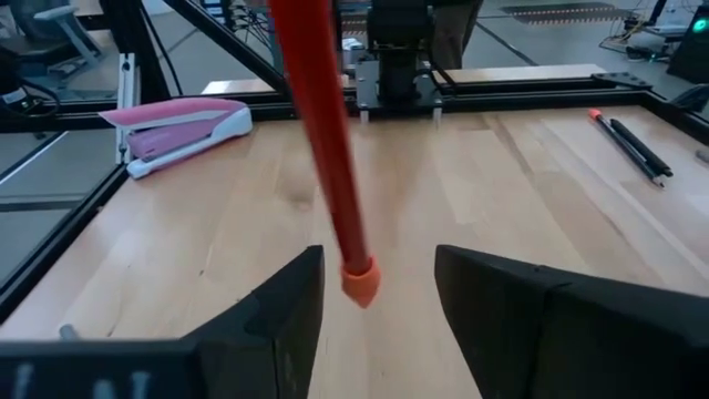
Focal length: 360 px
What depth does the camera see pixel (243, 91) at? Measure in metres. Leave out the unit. 0.628
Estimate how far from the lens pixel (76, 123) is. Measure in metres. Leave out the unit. 0.545
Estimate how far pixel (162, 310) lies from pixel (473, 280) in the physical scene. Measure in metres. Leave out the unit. 0.273
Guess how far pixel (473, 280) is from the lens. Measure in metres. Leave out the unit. 0.088
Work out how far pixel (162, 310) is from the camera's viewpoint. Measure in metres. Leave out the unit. 0.283
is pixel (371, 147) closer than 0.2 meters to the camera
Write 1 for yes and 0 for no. 0
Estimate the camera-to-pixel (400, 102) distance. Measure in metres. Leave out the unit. 0.523
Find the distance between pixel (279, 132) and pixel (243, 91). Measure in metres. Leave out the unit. 0.171
